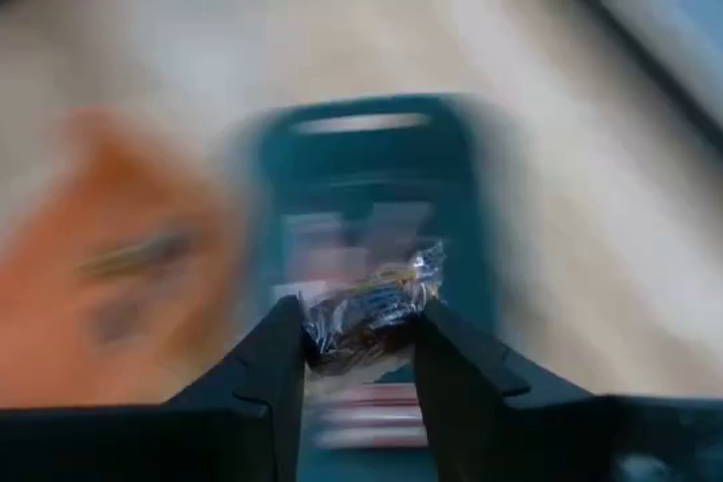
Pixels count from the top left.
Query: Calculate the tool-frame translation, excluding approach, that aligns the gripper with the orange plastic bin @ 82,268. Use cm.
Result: Left 18.3cm; down 7.3cm
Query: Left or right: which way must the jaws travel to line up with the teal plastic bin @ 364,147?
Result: Right
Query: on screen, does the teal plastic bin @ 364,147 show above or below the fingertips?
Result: Above
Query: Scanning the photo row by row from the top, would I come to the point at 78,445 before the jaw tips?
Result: No
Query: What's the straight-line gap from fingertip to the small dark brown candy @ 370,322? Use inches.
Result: 0.7in
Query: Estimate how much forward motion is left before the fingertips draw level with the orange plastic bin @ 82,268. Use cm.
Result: 19.2cm
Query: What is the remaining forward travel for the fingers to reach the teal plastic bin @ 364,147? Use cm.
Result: 20.7cm
